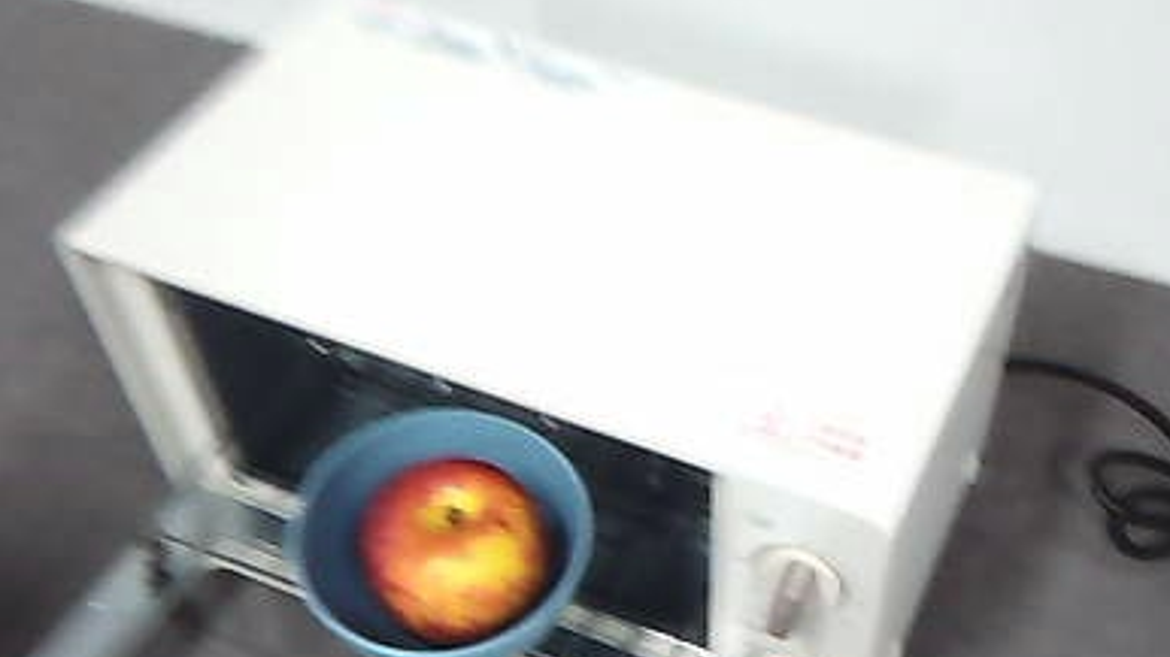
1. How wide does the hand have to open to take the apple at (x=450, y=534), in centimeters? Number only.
7.8
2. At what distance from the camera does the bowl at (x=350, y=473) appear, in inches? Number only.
22.5
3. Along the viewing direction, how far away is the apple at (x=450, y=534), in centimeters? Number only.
54.6
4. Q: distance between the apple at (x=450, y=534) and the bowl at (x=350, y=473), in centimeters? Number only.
5.8
